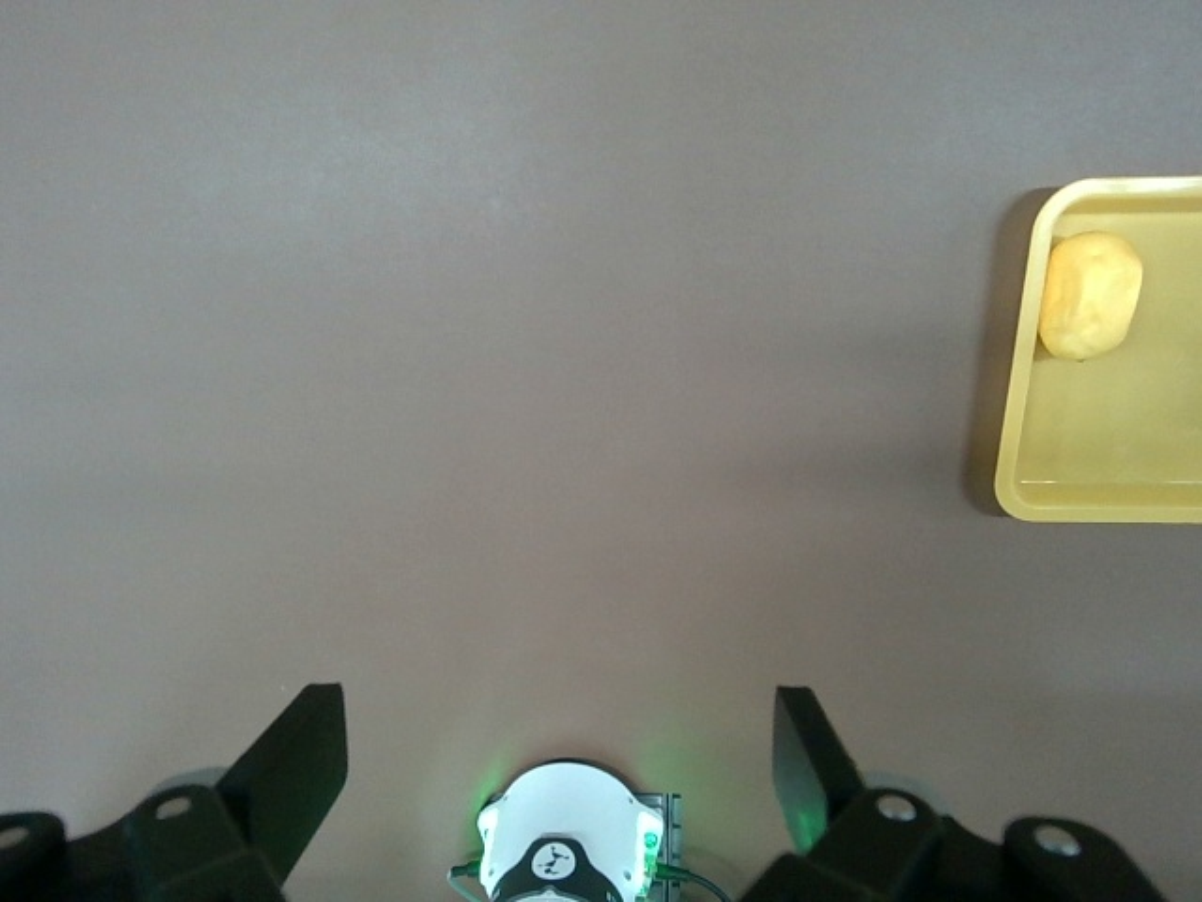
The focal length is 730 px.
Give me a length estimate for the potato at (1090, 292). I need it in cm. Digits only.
9.2
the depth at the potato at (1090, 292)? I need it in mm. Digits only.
518
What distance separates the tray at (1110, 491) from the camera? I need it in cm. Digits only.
59.5
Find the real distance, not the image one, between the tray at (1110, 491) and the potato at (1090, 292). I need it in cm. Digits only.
17.9
